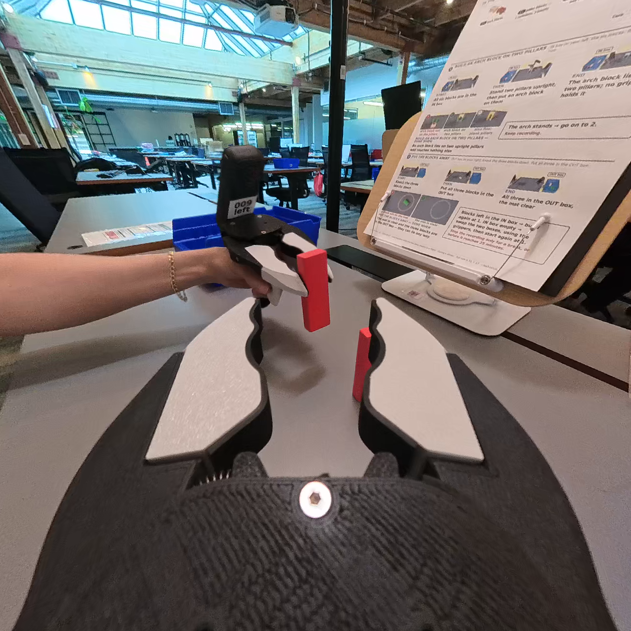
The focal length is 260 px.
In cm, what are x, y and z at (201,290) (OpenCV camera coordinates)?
(-22.7, -5.0, 53.0)

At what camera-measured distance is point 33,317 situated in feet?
0.974

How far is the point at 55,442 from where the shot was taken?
0.831 feet

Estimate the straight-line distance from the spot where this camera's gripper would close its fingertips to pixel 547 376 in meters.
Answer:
0.350

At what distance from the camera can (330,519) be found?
4.7cm

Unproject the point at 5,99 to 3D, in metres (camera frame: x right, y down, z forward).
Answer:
(-3.807, -2.650, 3.247)

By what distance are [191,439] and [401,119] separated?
7.136 ft

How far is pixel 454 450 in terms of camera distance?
62 mm

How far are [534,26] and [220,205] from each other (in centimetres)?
45.9

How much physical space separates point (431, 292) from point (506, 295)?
18.3cm

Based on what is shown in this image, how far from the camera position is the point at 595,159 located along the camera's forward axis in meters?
0.277

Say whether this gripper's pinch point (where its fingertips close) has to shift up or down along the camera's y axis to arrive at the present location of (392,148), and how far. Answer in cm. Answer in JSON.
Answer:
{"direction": "up", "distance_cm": 29.2}

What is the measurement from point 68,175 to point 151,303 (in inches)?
124.32

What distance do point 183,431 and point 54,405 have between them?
13.62 inches

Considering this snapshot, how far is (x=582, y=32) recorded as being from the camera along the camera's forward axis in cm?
30.1

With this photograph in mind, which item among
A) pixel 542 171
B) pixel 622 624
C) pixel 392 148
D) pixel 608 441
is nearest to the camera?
pixel 622 624

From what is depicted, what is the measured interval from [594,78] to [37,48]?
25.698 feet

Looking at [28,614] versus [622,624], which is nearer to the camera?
[28,614]

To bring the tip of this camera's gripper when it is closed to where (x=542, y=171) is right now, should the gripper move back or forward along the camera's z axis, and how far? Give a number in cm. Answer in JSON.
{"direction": "forward", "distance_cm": 16.4}

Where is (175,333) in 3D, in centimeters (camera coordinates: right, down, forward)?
(-21.4, 2.7, 40.6)

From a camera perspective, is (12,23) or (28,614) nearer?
(28,614)

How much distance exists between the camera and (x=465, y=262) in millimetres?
347

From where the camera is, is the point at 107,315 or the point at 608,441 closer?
the point at 608,441

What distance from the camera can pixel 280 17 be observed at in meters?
4.000

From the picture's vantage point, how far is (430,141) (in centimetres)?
42.1

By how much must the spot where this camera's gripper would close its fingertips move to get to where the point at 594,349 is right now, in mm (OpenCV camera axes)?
(393, 55, 229)

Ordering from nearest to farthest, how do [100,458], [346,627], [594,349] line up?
[346,627] → [100,458] → [594,349]
